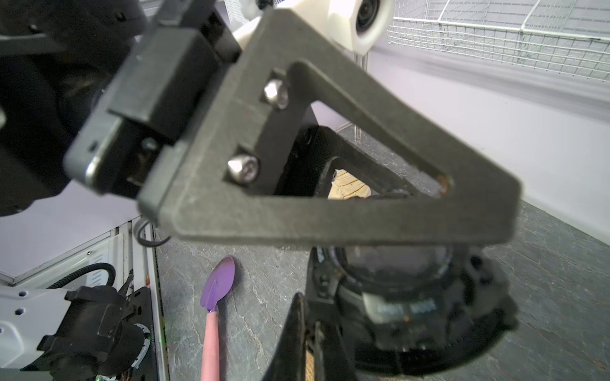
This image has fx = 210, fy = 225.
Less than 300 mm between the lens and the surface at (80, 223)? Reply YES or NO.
NO.

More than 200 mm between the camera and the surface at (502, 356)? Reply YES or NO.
YES.

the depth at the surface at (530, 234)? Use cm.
40.0 cm.

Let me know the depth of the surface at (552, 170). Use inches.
16.0 in.

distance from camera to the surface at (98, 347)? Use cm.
25.4 cm.

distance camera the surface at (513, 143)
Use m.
0.440 m.

